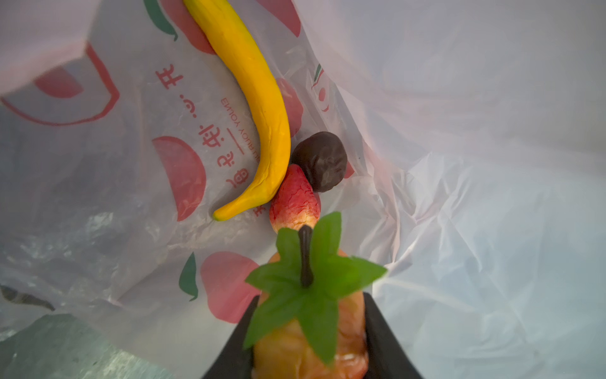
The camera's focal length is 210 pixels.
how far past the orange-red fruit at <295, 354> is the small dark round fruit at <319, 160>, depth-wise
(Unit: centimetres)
15.5 cm
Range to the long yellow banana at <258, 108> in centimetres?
19.6 cm
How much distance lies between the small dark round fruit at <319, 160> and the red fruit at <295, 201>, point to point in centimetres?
4.9 cm
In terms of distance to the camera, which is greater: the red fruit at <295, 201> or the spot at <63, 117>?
The red fruit at <295, 201>
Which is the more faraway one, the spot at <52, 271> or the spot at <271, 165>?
The spot at <271, 165>
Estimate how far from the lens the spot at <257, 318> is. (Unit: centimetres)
7.4 cm
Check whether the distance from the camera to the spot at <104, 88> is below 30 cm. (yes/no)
Yes
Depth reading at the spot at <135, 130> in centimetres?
14.7 cm
